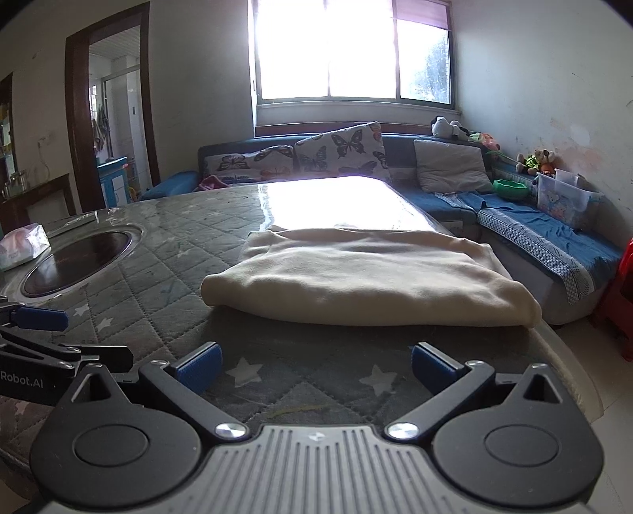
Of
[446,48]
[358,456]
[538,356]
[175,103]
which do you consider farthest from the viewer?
[446,48]

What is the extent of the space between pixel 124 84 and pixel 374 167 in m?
3.613

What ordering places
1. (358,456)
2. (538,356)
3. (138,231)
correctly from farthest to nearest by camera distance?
(138,231) > (538,356) > (358,456)

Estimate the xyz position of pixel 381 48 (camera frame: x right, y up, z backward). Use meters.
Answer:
(0.632, 2.185, -2.165)

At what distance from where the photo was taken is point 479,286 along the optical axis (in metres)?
0.205

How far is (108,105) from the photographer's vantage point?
2681 mm

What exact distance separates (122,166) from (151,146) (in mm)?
1433

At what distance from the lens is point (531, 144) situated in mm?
1607

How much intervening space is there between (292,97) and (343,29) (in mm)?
889

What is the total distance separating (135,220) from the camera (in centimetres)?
51.1

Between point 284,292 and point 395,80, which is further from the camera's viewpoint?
point 395,80

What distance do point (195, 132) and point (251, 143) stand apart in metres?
0.434

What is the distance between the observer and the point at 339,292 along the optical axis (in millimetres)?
212

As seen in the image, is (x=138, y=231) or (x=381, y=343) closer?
(x=381, y=343)

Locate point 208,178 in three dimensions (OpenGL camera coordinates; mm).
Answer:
(-642, 573, -1604)

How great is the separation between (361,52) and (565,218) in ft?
7.432

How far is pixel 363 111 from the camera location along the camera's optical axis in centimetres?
237.9

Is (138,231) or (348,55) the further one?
(348,55)

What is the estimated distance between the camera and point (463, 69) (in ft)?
6.896

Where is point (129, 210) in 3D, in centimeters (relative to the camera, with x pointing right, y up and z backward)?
(-44.4, 15.1, -58.7)

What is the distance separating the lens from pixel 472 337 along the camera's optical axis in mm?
194

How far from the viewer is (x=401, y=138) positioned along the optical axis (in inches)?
73.92

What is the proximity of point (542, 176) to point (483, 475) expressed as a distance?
6.516 feet
